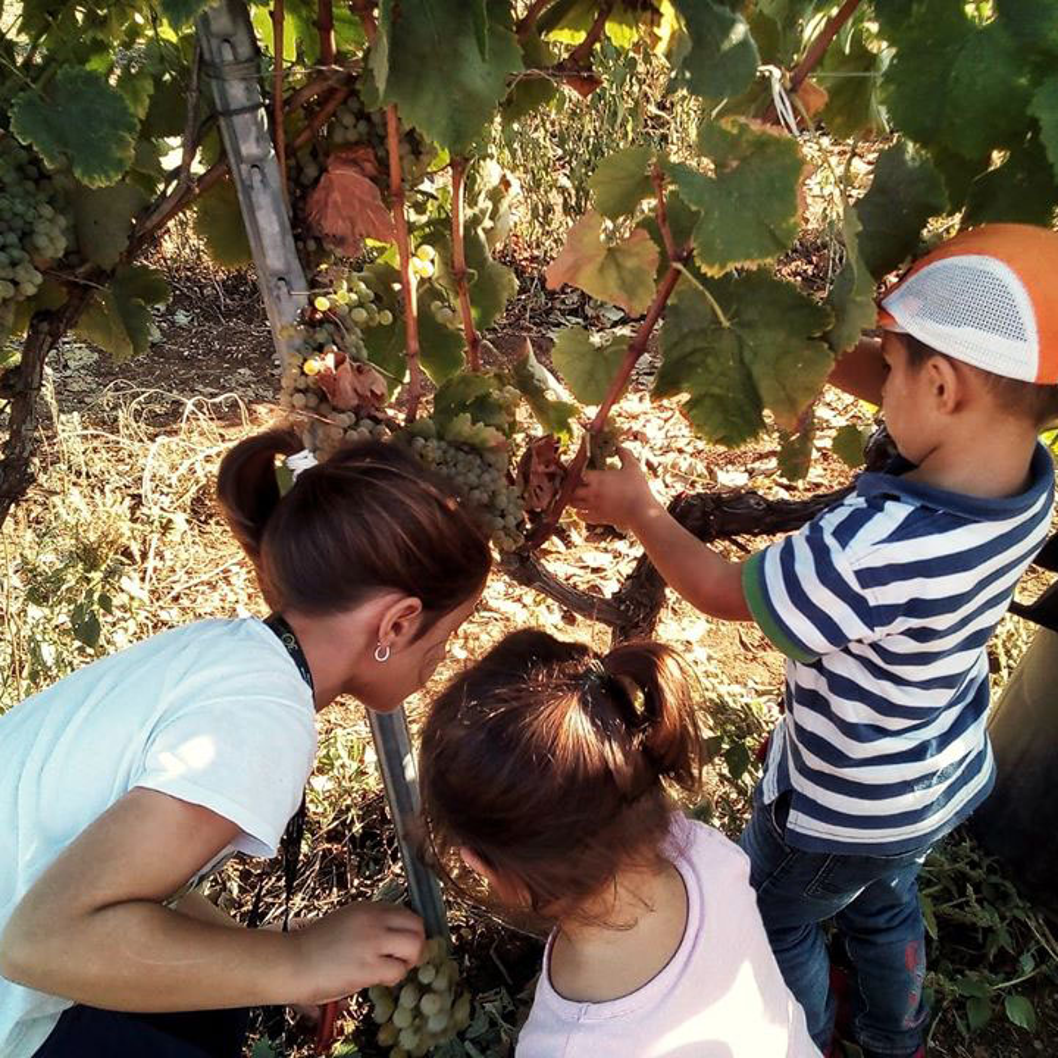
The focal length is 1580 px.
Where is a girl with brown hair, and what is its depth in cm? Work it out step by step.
Pixel: (604, 853)
Edge pixels: (492, 650), (716, 1055)
Span in pixels = √((716 - 492)² + (1055 - 650)²) = 463 px
Actual span ≈ 39.0 cm
Distance = focal length · actual span / span in pixels = 1580 · 39.0 / 463 = 133.1 cm
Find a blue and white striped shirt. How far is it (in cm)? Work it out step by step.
Pixel: (891, 657)
Edge pixels: (841, 851), (935, 490)
Span in pixels = √((935 - 841)² + (851 - 490)²) = 373 px
Actual span ≈ 35.2 cm
Distance = focal length · actual span / span in pixels = 1580 · 35.2 / 373 = 149.1 cm
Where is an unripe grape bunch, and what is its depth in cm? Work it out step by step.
Pixel: (324, 356)
Edge pixels: (319, 456), (346, 274)
Span in pixels = √((346 - 319)² + (456 - 274)²) = 184 px
Actual span ≈ 16.0 cm
Distance = focal length · actual span / span in pixels = 1580 · 16.0 / 184 = 137.4 cm
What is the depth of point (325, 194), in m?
1.41
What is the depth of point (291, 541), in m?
1.41
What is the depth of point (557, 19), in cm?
148.3
